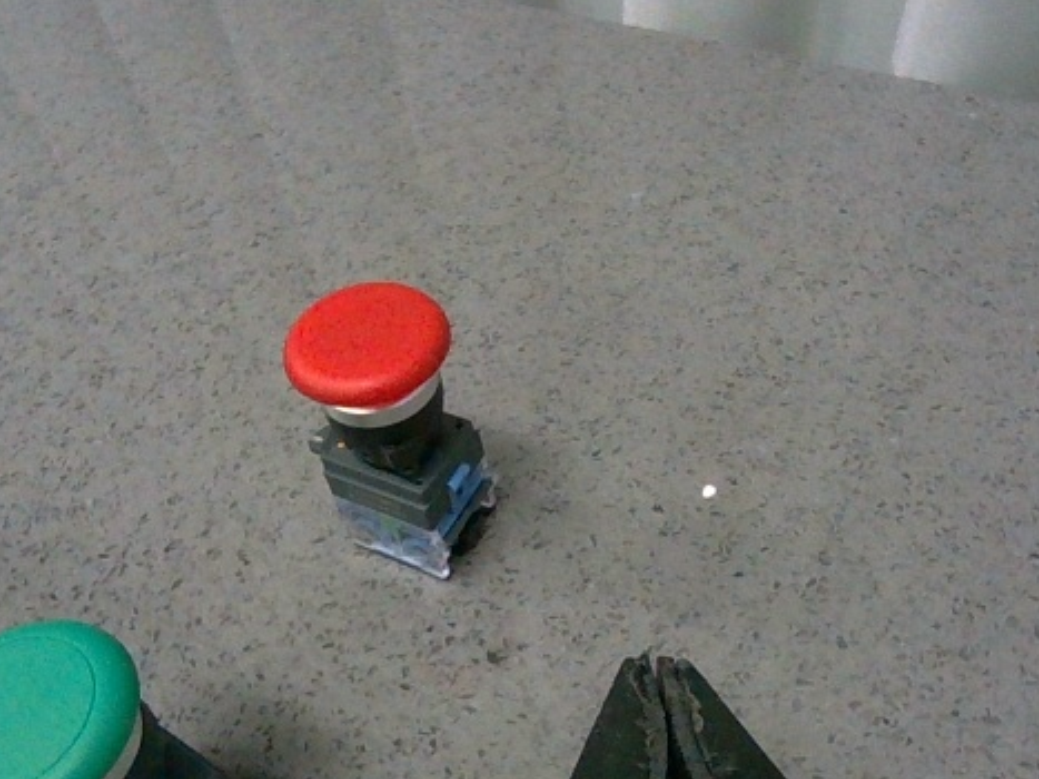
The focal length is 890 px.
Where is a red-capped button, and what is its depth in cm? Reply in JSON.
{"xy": [370, 341], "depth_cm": 20.7}
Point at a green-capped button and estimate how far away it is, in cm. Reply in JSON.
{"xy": [21, 731], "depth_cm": 14.7}
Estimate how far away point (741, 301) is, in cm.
32.5
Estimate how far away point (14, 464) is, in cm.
29.5
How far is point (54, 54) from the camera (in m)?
0.483
